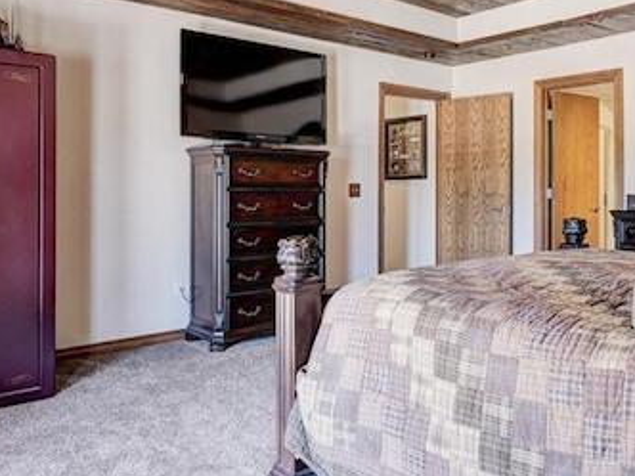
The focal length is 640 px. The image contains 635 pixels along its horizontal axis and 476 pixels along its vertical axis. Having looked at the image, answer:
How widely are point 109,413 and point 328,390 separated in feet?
4.95

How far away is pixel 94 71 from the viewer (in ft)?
13.5

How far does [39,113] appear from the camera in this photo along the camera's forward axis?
3.23 meters

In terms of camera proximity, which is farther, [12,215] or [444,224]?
[444,224]

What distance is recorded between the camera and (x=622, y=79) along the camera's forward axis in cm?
461

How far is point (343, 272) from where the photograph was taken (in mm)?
5364

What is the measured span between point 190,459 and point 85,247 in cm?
201

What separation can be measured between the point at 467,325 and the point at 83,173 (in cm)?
313

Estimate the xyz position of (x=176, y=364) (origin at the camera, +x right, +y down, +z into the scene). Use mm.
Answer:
(-782, 712, 3908)

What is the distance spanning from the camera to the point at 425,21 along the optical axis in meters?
5.05

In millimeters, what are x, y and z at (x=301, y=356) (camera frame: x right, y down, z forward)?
(-44, 384, 2173)

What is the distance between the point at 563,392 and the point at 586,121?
498cm

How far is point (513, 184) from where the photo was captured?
547cm

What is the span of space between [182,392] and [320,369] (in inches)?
60.4

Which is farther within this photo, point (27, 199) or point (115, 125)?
point (115, 125)

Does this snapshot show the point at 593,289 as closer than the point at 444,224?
Yes

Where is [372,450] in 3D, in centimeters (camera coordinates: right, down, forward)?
(16, 59, 184)

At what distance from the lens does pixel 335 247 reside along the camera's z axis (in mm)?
5297

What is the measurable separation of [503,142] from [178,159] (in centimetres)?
278

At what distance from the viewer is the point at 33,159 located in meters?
3.24

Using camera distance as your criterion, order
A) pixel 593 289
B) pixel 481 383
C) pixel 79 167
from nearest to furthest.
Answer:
1. pixel 481 383
2. pixel 593 289
3. pixel 79 167

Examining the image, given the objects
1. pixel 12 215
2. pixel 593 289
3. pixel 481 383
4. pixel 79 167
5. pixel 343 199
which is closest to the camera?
pixel 481 383

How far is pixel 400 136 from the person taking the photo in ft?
20.4
